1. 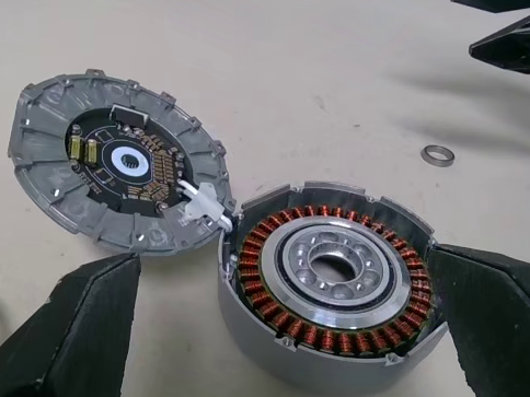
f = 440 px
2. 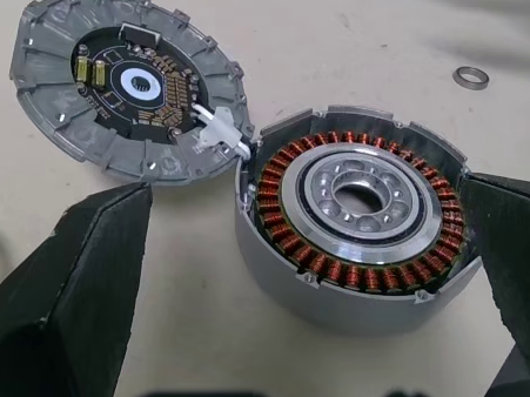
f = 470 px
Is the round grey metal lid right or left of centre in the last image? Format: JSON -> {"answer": "left"}
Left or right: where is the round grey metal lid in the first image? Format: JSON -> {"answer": "left"}
